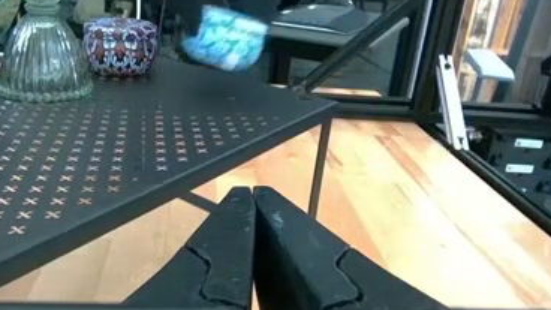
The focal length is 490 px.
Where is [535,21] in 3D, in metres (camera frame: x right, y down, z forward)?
(0.905, -0.474, 1.824)

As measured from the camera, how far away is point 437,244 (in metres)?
0.477

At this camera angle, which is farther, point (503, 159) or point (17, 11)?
point (503, 159)

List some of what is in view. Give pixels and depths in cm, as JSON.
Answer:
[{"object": "rack", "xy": [65, 171], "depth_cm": 22.4}]

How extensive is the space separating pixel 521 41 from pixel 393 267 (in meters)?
1.722

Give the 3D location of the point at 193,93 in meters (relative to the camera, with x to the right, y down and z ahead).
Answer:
(-0.063, -0.047, 0.366)

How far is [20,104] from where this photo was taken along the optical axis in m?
0.302

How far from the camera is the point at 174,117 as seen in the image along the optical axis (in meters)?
0.312

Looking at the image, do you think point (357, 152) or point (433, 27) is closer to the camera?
point (357, 152)

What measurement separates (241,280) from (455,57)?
0.805 m

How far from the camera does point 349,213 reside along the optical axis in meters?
0.509

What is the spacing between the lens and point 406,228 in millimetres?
498

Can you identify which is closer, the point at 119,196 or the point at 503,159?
the point at 119,196

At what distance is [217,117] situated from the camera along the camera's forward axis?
0.321m

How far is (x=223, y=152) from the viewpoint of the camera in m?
0.269

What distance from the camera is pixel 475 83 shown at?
155.9 centimetres

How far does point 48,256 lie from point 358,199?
0.403 metres

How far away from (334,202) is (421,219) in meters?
0.086
